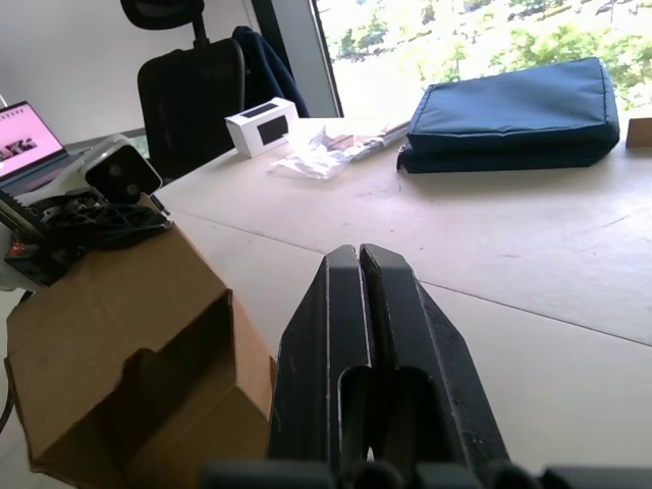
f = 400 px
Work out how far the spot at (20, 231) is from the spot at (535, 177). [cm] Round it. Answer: ~44 centimeters
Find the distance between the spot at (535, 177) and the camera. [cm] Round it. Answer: ~41 centimeters
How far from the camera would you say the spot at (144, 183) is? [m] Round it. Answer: ~0.29 meters
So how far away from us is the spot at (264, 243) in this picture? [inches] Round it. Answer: ~18 inches
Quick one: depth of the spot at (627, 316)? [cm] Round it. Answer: ~25 centimeters
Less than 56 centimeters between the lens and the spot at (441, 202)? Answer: yes
